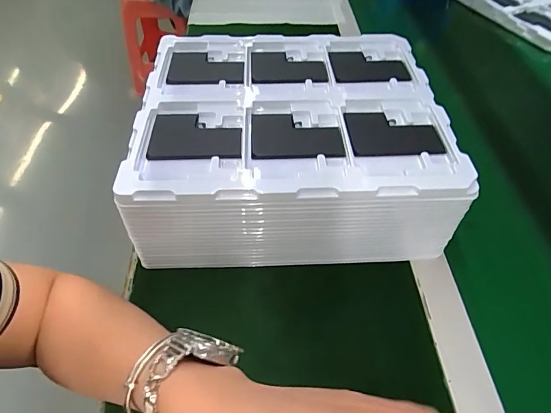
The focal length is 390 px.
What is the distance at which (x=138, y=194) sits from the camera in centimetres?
33.2

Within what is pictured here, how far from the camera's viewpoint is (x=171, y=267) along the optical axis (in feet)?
1.36

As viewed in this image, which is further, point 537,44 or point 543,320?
point 537,44

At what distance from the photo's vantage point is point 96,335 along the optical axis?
31.1 centimetres

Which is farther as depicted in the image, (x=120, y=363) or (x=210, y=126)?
(x=210, y=126)

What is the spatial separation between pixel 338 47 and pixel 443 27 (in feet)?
2.01

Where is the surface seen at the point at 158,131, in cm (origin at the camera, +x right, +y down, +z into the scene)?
(-12.0, -7.7, 40.2)

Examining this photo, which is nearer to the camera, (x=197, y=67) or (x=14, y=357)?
(x=14, y=357)

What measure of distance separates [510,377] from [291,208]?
0.41 meters

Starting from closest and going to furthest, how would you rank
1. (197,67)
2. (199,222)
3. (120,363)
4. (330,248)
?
(120,363) < (199,222) < (330,248) < (197,67)

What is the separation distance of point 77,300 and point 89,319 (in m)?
0.02

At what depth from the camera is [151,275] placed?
413mm

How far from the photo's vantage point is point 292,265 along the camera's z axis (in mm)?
418

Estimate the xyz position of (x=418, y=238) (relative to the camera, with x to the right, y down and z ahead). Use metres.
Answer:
(0.142, 0.031, 0.388)

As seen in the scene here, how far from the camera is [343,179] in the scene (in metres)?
0.34

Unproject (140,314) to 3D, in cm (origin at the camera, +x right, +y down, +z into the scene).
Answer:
(-10.9, 8.7, 31.8)

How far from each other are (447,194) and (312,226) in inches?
4.81

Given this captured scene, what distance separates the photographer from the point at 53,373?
31.3 centimetres

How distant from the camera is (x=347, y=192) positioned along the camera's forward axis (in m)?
0.34

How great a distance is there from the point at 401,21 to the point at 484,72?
0.24 metres

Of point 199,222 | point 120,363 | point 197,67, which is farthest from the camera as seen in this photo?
point 197,67

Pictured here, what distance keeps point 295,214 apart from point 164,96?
0.20 metres

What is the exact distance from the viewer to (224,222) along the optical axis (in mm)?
359
